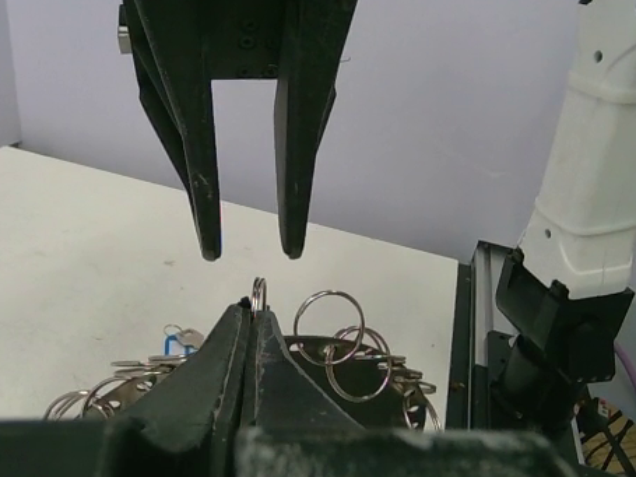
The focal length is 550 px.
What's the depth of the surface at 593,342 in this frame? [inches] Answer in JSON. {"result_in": 16.1}
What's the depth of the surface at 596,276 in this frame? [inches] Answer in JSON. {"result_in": 15.5}
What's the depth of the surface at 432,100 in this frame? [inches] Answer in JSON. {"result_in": 27.4}
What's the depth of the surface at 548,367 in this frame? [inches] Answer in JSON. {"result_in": 17.5}
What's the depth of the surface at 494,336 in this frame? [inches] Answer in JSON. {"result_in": 22.6}
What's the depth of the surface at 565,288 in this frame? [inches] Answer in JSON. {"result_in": 15.6}
